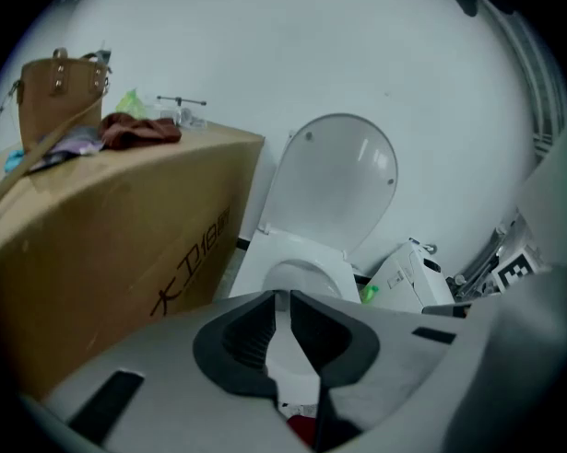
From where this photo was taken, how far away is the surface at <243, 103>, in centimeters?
42.6cm

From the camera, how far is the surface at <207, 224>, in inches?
11.5in

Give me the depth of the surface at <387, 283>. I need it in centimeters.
66.8cm

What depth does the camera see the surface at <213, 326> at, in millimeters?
57mm

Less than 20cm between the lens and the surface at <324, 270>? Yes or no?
no

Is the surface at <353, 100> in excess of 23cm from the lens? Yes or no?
yes

